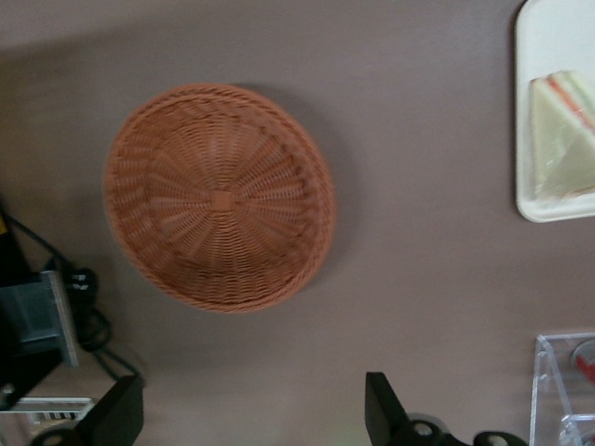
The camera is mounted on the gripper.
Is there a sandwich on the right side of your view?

Yes, there is.

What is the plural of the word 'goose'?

Geese

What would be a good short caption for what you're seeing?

Overhead view of an empty wicker basket

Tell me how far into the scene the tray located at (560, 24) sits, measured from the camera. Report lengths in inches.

Approximately 16.5 inches.

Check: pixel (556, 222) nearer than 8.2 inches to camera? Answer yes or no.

No.

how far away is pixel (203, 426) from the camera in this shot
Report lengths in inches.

Approximately 26.4 inches.

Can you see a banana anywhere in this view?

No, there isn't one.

